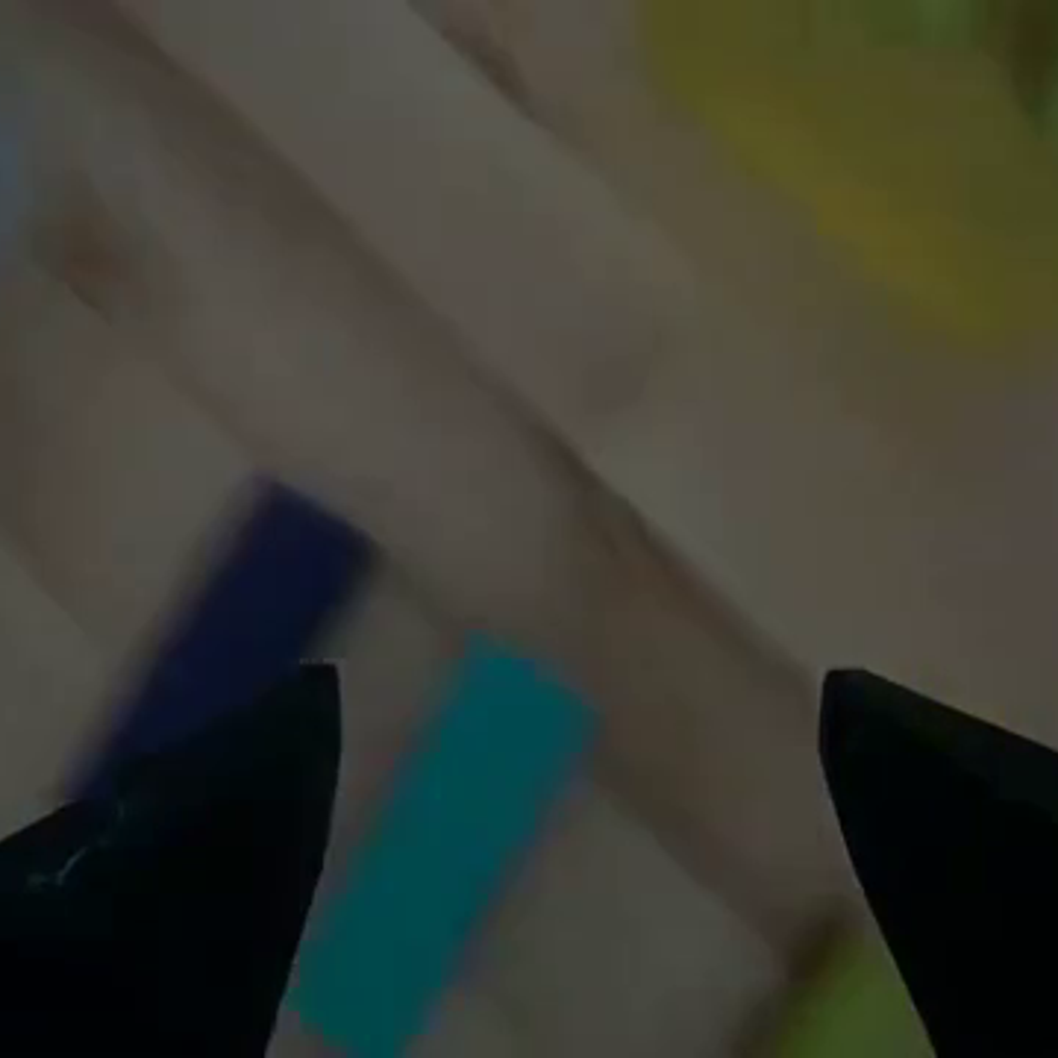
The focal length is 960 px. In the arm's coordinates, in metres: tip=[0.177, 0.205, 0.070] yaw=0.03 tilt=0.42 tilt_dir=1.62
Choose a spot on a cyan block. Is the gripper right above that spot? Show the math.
Cyan block: pixel (445, 839)
Going straight down, the gripper lands at: (550, 646)
Offset right in the image ~ -0.020 m
Offset up in the image ~ -0.035 m
Image right, in the arm's axes = (cos(yaw), sin(yaw)) = (cos(0.03), sin(0.03)) = (1.000, 0.030)
Image up, in the arm's axes = (-sin(yaw), cos(yaw)) = (-0.030, 1.000)
Move = offset right * image right + offset up * image up = -0.020 * (1.000, 0.030) + (-0.035) * (-0.030, 1.000) = (-0.019, -0.036) m
Goal = tip + move = (0.177, 0.205) + (-0.019, -0.036) = (0.158, 0.169) m
Length of the move = sqrt((-0.019)**2 + (-0.036)**2) = 0.041 m
Lined up (within 0.02 m)? 0.041 >= 0.02, so no
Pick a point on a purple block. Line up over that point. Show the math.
Purple block: pixel (239, 630)
Going straight down, the gripper lands at: (550, 646)
Offset right in the image ~ -0.063 m
Offset up in the image ~ 0.004 m
Image right, in the arm's axes = (cos(yaw), sin(yaw)) = (cos(0.03), sin(0.03)) = (1.000, 0.030)
Image up, in the arm's axes = (-sin(yaw), cos(yaw)) = (-0.030, 1.000)
Move = offset right * image right + offset up * image up = -0.063 * (1.000, 0.030) + 0.004 * (-0.030, 1.000) = (-0.063, 0.002) m
Goal = tip + move = (0.177, 0.205) + (-0.063, 0.002) = (0.114, 0.207) m
Length of the move = sqrt((-0.063)**2 + 0.002**2) = 0.063 m
Lined up to begin with (within 0.02 m)? 0.063 >= 0.02, so no
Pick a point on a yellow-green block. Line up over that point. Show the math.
Yellow-green block: pixel (841, 1003)
Going straight down, the gripper lands at: (550, 646)
Offset right in the image ~ 0.057 m
Offset up in the image ~ -0.068 m
Image right, in the arm's axes = (cos(yaw), sin(yaw)) = (cos(0.03), sin(0.03)) = (1.000, 0.030)
Image up, in the arm's axes = (-sin(yaw), cos(yaw)) = (-0.030, 1.000)
Move = offset right * image right + offset up * image up = 0.057 * (1.000, 0.030) + (-0.068) * (-0.030, 1.000) = (0.059, -0.066) m
Goal = tip + move = (0.177, 0.205) + (0.059, -0.066) = (0.236, 0.139) m
Length of the move = sqrt(0.059**2 + (-0.066)**2) = 0.089 m
Lined up to begin with (within 0.02 m)? 0.089 >= 0.02, so no
